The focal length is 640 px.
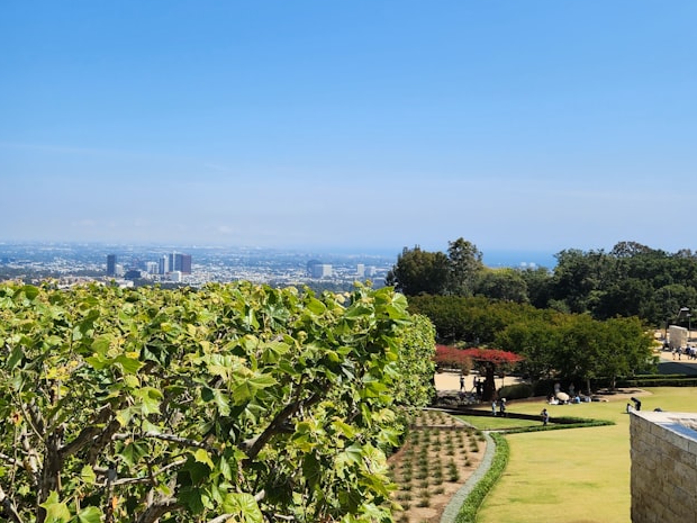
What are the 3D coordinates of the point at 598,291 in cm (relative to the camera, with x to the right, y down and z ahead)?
(2548, 298, 7105)

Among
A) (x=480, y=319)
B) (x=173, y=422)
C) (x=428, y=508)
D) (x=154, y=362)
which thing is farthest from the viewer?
(x=480, y=319)

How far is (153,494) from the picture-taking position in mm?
4495

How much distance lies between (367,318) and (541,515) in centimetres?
1085

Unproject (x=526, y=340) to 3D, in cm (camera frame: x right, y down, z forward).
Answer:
(919, 408, 3576)

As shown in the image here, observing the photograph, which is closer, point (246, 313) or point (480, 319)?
point (246, 313)

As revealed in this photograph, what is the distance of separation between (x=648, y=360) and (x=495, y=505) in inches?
963

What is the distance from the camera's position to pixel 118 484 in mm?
3932

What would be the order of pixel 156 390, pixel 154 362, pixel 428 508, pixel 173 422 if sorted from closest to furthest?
pixel 156 390, pixel 154 362, pixel 173 422, pixel 428 508

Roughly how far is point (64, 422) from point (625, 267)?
7982 cm

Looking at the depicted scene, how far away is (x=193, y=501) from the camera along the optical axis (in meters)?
3.15

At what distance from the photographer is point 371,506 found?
4172mm

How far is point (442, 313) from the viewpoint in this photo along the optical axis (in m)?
50.3

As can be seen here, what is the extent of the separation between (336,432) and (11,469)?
7.40ft

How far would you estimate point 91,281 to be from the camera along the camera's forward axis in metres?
7.60

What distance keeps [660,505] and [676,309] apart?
59.3 metres

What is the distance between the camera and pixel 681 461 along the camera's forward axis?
37.1ft

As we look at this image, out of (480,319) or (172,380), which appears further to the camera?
(480,319)

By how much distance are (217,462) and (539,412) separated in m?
28.8

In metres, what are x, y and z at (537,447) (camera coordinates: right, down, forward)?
(5.39, 5.36, 19.98)

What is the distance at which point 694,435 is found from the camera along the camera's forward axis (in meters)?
11.3

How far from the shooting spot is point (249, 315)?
4.61 meters

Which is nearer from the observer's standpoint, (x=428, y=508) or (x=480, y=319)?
(x=428, y=508)
